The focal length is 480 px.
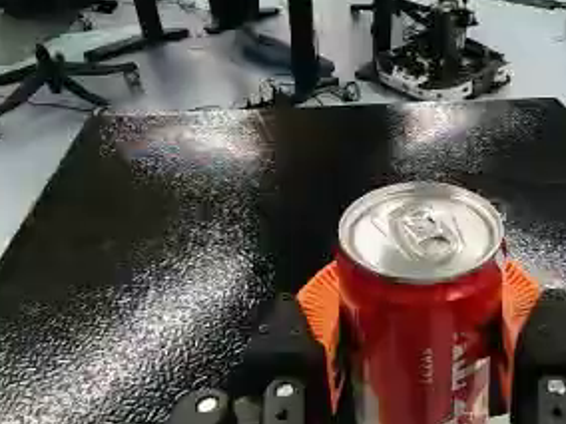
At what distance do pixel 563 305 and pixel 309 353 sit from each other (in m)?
0.082

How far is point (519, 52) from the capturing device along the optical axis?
2.724 metres

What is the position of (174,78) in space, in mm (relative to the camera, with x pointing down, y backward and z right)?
(-659, -2573, -507)

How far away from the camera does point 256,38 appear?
9.543ft

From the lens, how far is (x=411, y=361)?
150 mm

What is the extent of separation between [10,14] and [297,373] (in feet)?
7.060

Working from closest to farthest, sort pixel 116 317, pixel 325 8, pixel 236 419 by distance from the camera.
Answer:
pixel 236 419
pixel 116 317
pixel 325 8

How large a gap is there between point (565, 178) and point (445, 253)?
0.278 m

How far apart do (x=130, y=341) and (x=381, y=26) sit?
2481mm

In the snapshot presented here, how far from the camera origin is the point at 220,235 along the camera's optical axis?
0.334 metres

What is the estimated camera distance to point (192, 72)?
2633 millimetres

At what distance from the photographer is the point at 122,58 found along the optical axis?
9.300 feet

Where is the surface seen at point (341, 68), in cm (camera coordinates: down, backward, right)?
(-77.1, -256.6, 31.6)

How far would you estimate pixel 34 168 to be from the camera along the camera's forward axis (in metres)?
1.968

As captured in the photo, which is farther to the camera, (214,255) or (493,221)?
(214,255)

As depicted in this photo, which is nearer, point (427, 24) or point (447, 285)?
point (447, 285)

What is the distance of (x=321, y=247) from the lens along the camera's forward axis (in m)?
0.315

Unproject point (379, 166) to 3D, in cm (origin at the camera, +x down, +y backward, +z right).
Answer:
(-3.7, -38.5, 7.9)

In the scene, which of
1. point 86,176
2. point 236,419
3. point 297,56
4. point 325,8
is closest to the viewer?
point 236,419

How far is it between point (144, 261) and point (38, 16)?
1900 millimetres

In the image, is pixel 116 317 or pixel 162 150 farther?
pixel 162 150

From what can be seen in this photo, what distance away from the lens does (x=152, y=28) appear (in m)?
2.903

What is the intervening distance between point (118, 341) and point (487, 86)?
2.344 meters
